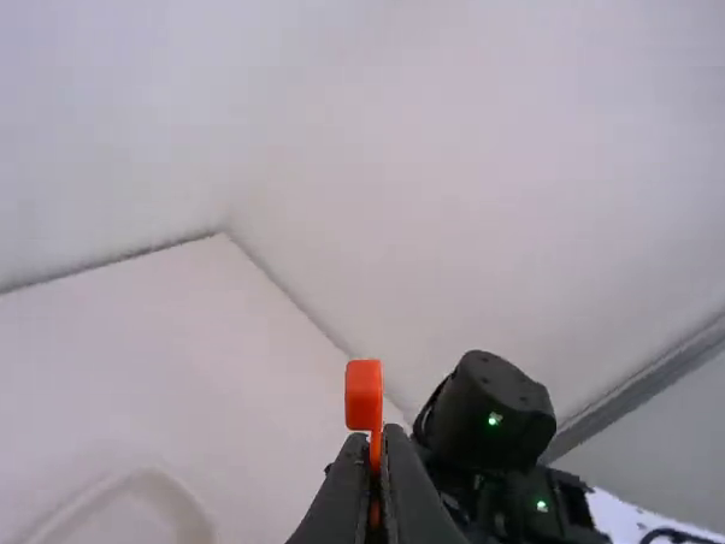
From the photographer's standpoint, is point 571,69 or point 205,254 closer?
point 571,69

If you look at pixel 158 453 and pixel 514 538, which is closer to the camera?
pixel 514 538

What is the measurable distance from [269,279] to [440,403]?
0.771 metres

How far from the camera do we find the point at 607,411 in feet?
2.723

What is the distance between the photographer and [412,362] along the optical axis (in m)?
0.969

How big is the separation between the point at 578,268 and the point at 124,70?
739 mm

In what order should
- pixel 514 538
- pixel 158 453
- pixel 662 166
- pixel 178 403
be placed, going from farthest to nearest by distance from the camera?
1. pixel 662 166
2. pixel 178 403
3. pixel 158 453
4. pixel 514 538

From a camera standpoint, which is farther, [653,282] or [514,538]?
[653,282]

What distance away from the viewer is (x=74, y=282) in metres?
0.670

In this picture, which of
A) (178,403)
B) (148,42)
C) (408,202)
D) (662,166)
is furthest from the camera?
(408,202)

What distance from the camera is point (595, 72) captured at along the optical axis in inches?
28.95

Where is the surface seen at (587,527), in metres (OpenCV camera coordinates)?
(0.152, 0.173, 0.307)

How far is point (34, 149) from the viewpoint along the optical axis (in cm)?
48.1

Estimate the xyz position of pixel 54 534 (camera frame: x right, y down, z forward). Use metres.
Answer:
(-0.289, 0.247, 0.439)

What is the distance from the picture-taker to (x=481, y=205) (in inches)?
33.38

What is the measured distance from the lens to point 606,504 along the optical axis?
0.331 meters

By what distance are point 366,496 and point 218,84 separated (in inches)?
26.47

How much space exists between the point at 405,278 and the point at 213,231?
0.420 metres

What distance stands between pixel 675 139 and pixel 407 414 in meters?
0.702

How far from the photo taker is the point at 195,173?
0.772 metres

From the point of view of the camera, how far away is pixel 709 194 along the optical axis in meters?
0.728

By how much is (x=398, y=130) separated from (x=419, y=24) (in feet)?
0.581

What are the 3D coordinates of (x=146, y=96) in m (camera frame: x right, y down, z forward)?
(-0.250, -0.203, 0.551)
